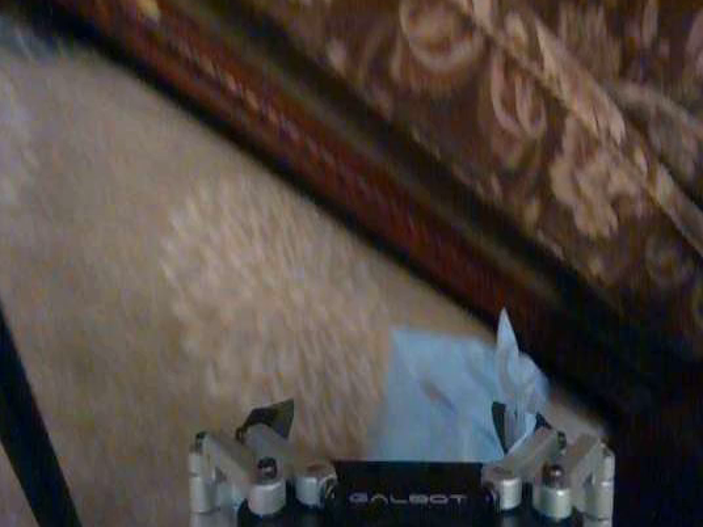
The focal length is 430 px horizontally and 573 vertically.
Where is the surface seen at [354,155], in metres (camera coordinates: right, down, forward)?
(0.008, -0.153, 0.813)

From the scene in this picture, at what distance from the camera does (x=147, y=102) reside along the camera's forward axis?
2.651 ft

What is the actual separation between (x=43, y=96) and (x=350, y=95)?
475 millimetres

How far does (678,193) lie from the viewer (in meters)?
0.827

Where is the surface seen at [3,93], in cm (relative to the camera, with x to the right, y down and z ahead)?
(-49.5, -18.1, 63.5)

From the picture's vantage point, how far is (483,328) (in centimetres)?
107.3

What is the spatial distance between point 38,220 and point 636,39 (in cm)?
154.5

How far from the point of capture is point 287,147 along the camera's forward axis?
31.34 inches

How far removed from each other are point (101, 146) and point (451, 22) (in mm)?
559

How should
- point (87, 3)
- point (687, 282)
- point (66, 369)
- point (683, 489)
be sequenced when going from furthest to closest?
point (687, 282) → point (87, 3) → point (683, 489) → point (66, 369)

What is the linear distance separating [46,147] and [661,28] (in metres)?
1.600

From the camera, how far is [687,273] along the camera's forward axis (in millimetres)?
847

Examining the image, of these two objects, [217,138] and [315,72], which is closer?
[315,72]

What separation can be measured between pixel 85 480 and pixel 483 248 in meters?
0.753

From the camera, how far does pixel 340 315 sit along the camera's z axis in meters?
0.801

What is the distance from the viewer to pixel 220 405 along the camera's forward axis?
0.567 meters

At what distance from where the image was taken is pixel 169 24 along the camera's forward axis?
701 mm

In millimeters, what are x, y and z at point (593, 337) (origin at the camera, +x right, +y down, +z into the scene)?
(605, 139, 1030)

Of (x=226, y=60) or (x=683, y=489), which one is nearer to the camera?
(x=683, y=489)

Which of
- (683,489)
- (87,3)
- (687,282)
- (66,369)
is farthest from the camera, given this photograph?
(687,282)

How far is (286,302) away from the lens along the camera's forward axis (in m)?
0.738

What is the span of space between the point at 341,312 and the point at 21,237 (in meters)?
0.477

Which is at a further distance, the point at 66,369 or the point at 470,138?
the point at 470,138
